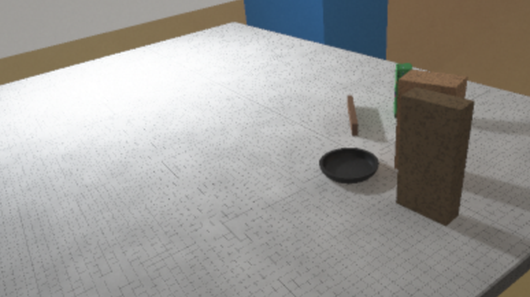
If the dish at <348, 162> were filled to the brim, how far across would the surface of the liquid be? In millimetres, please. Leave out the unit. 77
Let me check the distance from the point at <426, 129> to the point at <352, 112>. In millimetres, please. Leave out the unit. 283
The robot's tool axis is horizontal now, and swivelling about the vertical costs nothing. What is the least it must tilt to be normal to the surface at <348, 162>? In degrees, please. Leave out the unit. 88
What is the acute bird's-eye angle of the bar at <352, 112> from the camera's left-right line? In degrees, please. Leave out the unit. 84
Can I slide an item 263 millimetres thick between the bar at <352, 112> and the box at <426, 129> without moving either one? no
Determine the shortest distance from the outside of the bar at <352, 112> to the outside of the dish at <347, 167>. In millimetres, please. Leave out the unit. 62
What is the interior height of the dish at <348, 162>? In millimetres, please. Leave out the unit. 11
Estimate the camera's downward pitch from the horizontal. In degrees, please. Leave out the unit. 29
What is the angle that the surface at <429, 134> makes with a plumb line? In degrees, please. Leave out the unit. 0
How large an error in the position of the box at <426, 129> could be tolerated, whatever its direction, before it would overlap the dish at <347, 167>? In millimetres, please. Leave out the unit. 55
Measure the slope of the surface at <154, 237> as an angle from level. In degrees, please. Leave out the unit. 0
